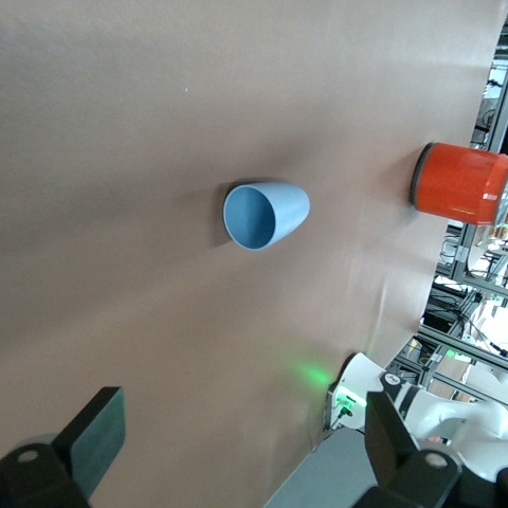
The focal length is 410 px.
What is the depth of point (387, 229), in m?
0.985
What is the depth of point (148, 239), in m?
0.421
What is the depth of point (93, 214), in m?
0.363
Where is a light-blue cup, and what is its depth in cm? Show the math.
Position in the image: (261, 212)
Endpoints: (223, 216), (306, 216)
Span in the image = 306 - 223 = 83 px
True span ≈ 10.7 cm
Distance = focal length × true span / span in the image = 410 × 10.7 / 83 = 52.9 cm
